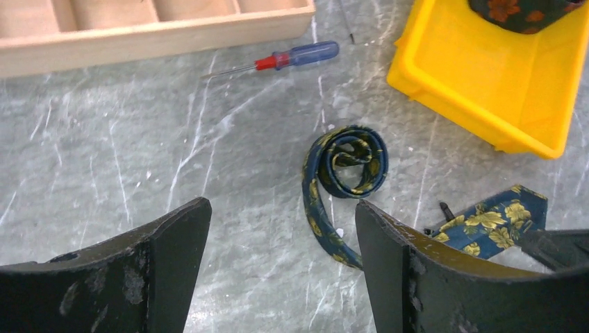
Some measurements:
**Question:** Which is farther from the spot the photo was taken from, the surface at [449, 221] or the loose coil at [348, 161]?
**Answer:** surface at [449, 221]

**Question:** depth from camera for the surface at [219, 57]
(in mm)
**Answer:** 328

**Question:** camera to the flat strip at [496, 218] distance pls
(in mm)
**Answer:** 376

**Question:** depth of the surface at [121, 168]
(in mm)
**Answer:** 292

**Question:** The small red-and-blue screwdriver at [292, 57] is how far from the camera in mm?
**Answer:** 334

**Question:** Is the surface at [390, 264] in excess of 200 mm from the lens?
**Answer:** No.

